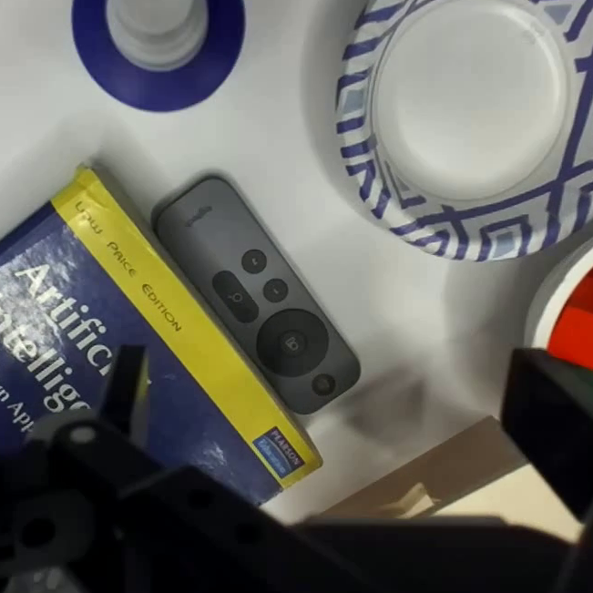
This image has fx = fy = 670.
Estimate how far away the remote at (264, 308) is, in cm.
36.7
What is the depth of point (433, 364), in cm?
37.5
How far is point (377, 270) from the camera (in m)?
0.358
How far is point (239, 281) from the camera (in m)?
0.349
